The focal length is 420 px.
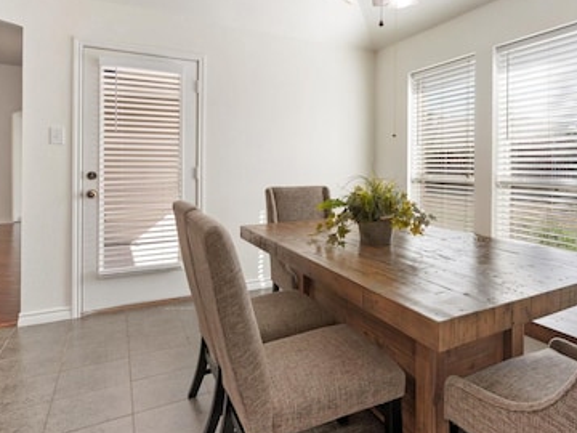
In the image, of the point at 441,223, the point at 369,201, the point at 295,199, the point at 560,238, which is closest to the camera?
the point at 369,201

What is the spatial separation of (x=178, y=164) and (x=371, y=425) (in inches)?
107

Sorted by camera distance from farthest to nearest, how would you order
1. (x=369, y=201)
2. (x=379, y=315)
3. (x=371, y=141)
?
1. (x=371, y=141)
2. (x=369, y=201)
3. (x=379, y=315)

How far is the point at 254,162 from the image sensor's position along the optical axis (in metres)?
4.14

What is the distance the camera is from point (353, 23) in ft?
13.1

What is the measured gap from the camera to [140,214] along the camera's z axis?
3.83 metres

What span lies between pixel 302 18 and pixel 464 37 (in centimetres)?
154

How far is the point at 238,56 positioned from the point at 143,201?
1.54 m

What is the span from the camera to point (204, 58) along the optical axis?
385cm

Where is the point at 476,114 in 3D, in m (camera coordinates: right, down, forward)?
(1.56, -0.84, 3.16)

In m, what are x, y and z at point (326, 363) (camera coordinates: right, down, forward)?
(0.15, 0.51, 1.52)

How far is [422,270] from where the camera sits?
1.56m

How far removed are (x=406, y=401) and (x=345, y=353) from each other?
1.41 ft

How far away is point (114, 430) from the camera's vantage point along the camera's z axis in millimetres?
2182

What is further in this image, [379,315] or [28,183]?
[28,183]

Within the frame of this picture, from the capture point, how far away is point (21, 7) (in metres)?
3.41

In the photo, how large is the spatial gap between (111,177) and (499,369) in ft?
10.7

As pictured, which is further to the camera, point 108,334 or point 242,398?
point 108,334

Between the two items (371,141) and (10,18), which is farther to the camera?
(371,141)

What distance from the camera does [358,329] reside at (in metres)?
2.02

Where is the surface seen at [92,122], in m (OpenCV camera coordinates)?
(-1.50, -0.77, 3.65)

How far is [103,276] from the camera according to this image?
377cm

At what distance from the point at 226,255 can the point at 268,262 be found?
3.08 metres
